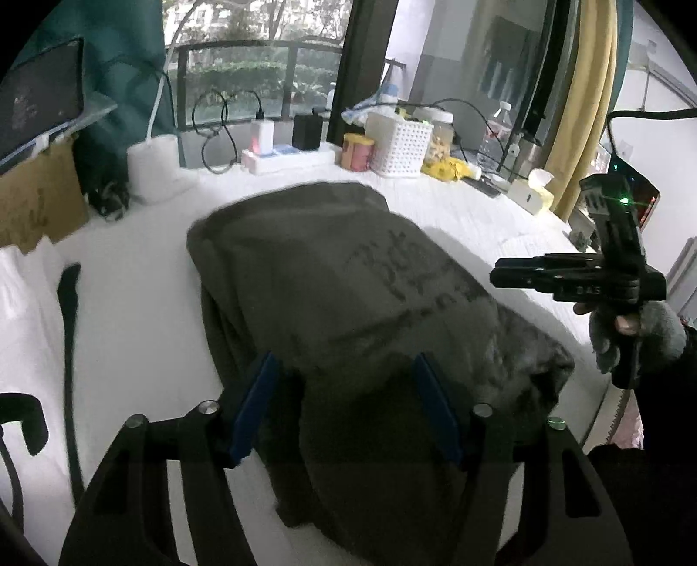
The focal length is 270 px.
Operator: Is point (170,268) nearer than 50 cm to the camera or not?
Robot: Yes.
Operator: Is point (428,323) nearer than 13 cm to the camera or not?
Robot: No.
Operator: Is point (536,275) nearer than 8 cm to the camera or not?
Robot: No.
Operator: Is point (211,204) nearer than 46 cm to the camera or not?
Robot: Yes.
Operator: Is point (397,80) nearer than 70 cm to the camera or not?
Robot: No.
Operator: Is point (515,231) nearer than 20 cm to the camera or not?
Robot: No.
